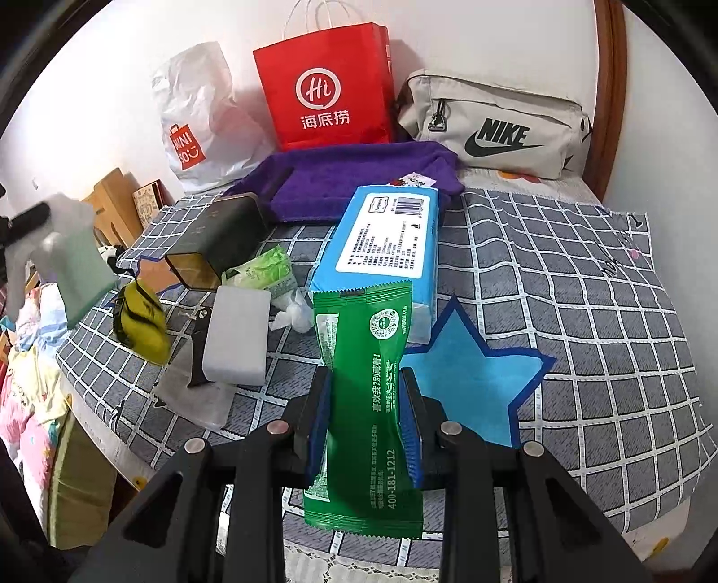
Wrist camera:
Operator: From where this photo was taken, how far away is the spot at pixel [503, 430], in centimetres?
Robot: 16.1
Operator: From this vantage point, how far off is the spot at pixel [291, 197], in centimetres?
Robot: 40.3
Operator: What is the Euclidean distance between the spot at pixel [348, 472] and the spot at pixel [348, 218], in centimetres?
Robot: 21.1
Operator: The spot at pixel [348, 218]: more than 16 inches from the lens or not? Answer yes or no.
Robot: no
